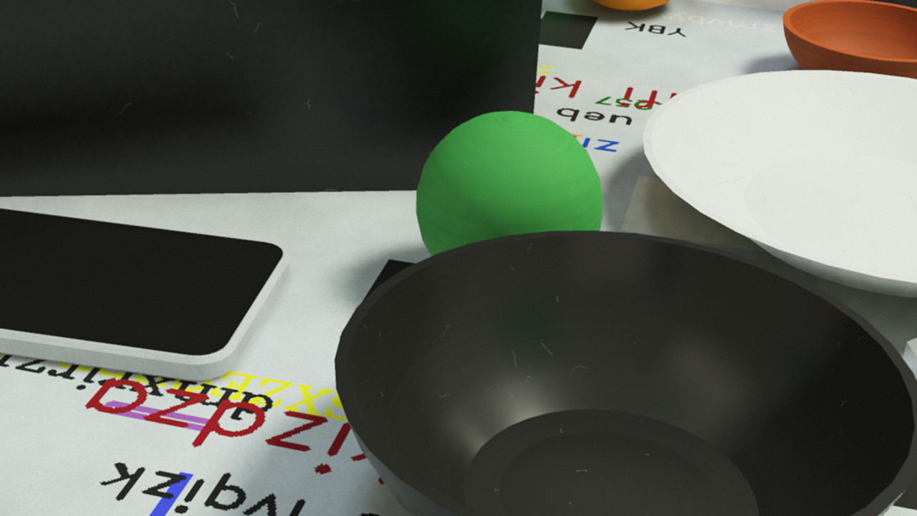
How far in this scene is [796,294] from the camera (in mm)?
338

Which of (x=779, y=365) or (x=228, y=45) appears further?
(x=228, y=45)

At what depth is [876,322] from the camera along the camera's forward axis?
405mm

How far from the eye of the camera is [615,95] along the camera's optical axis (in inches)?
22.05

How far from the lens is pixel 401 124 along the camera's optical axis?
45.8 centimetres

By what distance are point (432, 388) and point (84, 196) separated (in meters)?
0.182

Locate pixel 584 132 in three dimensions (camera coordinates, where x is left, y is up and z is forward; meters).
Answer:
(-0.050, 0.050, 0.524)

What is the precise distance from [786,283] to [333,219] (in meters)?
0.169

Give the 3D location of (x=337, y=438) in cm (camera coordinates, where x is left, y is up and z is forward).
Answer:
(3.1, -4.7, 34.2)

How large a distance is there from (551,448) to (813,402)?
6.6 cm

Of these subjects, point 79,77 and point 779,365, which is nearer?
point 779,365

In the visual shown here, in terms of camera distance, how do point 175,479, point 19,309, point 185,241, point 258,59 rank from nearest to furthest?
1. point 175,479
2. point 19,309
3. point 185,241
4. point 258,59

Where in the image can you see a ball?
(506, 182)

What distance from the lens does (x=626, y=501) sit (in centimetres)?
31.8

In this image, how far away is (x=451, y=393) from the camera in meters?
0.337

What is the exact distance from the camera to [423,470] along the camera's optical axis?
0.311m

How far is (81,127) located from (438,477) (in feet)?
0.665

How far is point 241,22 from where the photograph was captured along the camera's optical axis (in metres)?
0.434
